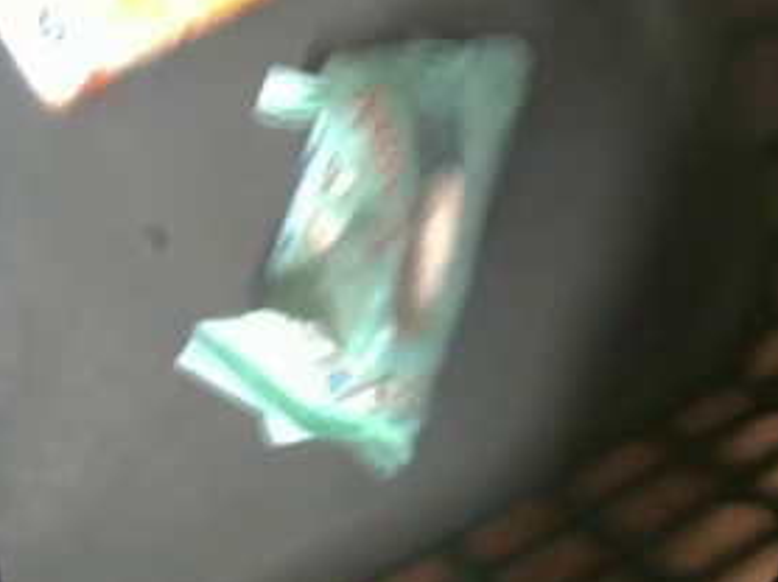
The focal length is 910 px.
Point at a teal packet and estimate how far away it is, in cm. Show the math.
Position in the image: (323, 359)
Edge pixels: (286, 442), (409, 44)
Size in the image = √((409 - 286)² + (442 - 44)²) = 417 px
True size ≈ 12.5 cm
Distance = focal length · true size / size in the image = 910 · 12.5 / 417 = 27.3 cm
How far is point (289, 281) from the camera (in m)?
0.270
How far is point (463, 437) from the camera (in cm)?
28.4
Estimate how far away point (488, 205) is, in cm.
28.2
